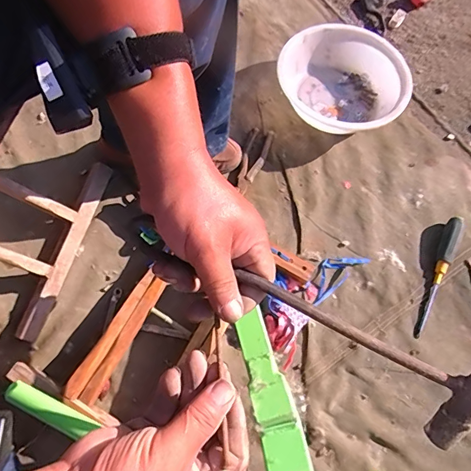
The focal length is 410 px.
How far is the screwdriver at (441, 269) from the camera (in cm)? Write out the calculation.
Opposite edges: (456, 216), (414, 337)
Actual size parallel to the image plane ≈ 22.0 cm
Size in pixels = √((456 - 414)² + (337 - 216)²) = 128 px
Distance from the camera = focal length × actual size / size in pixels = 410 × 22.0 / 128 = 70.5 cm
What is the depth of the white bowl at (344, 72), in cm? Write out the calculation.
Opposite edges: (276, 77), (412, 77)
Actual size parallel to the image plane ≈ 27.2 cm
Size in pixels = 412 - 276 = 136 px
Distance from the camera = focal length × actual size / size in pixels = 410 × 27.2 / 136 = 82.0 cm
